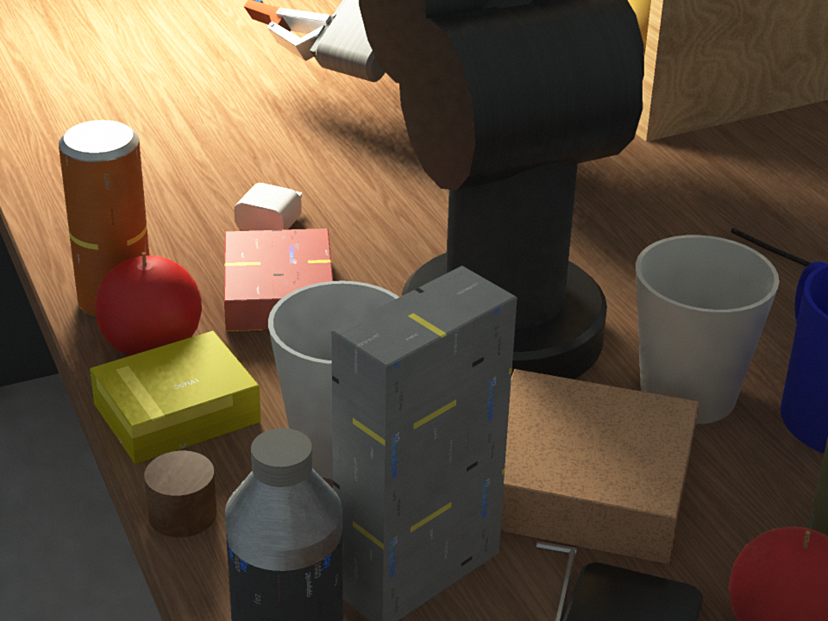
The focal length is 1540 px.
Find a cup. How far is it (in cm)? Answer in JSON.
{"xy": [695, 336], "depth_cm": 95.0}
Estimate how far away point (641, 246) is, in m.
1.180
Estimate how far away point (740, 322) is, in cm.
94.4
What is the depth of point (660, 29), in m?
1.264
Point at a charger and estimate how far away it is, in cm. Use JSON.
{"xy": [267, 209], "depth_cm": 116.5}
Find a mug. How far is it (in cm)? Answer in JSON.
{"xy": [809, 361], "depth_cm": 95.9}
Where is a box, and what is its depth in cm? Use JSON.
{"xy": [421, 440], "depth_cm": 78.9}
